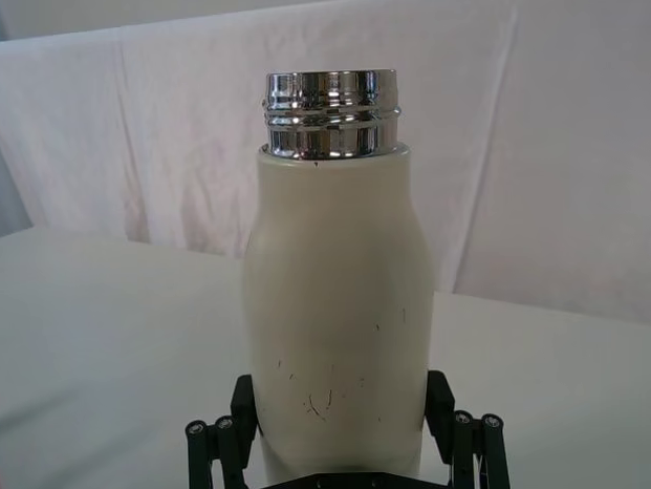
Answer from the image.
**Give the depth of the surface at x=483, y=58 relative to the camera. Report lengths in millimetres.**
412

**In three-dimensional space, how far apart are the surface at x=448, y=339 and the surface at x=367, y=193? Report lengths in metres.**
0.296

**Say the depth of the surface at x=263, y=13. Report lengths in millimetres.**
501

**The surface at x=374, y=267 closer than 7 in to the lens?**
yes

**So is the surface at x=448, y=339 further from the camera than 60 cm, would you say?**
no

